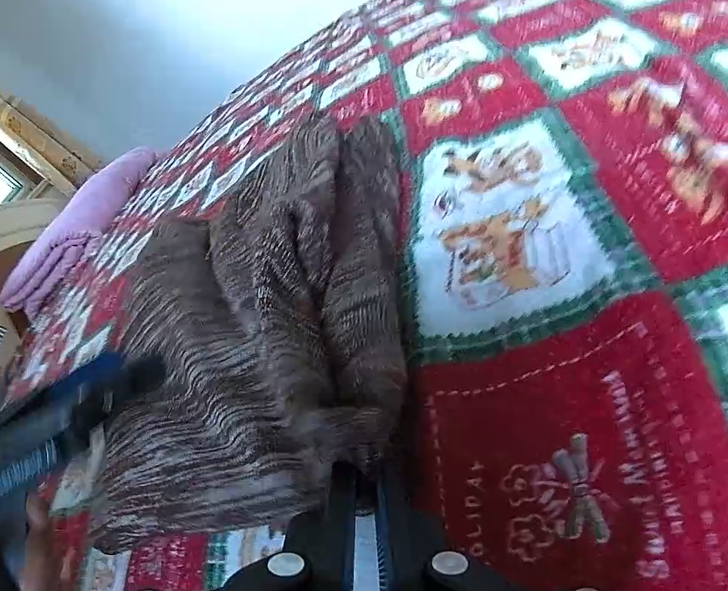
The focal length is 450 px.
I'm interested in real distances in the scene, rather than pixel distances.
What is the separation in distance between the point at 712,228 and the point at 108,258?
86.4cm

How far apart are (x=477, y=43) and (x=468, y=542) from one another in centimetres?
37.0

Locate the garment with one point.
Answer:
(266, 331)

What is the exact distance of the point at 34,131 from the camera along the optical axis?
1403 millimetres

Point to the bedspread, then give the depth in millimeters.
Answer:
[611,441], 99 millimeters

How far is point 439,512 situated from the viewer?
11.5cm

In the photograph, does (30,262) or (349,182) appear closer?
(349,182)

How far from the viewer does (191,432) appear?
0.568 ft

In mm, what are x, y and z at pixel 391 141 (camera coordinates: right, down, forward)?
(17, -98, 275)

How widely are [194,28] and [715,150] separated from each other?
6.055 ft

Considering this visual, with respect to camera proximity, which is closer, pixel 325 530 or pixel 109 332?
pixel 325 530

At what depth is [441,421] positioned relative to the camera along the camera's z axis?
0.135m

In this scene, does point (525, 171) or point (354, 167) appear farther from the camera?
point (354, 167)

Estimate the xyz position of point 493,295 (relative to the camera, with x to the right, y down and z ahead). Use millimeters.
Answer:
(46, -1, 156)

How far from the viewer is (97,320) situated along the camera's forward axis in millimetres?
513

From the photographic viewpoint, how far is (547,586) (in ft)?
0.279

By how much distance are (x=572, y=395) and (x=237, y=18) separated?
1841 mm

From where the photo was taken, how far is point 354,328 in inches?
6.04

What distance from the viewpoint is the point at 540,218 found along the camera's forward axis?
0.548ft
